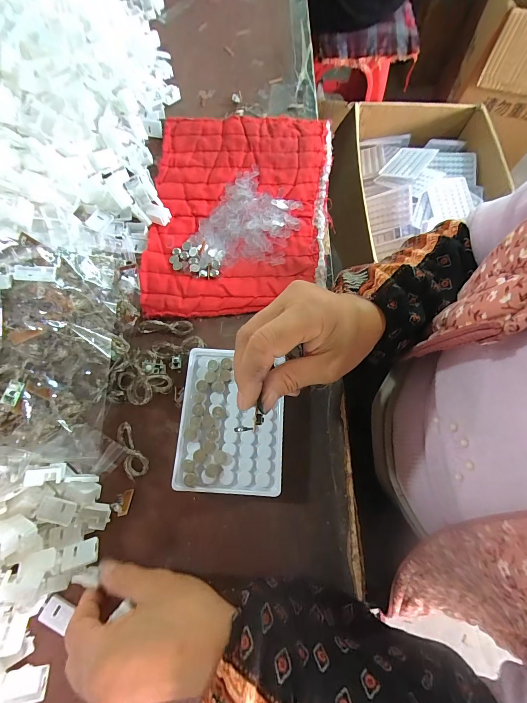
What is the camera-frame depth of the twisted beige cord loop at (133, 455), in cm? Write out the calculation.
Edge pixels: (119, 425), (144, 475)
True size across the line of sight ≈ 5.3 cm
Size in the image = √((144 − 119)² + (475 − 425)²) = 56 px
Focal length ≈ 320 px
Depth = focal length × true size ÷ size in the image = 320 × 5.3 ÷ 56 = 30.3 cm
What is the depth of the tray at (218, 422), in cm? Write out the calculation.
Edge pixels: (227, 349), (227, 494)
True size across the line of sight ≈ 14.0 cm
Size in the image = 494 − 349 = 145 px
Depth = focal length × true size ÷ size in the image = 320 × 14.0 ÷ 145 = 30.9 cm
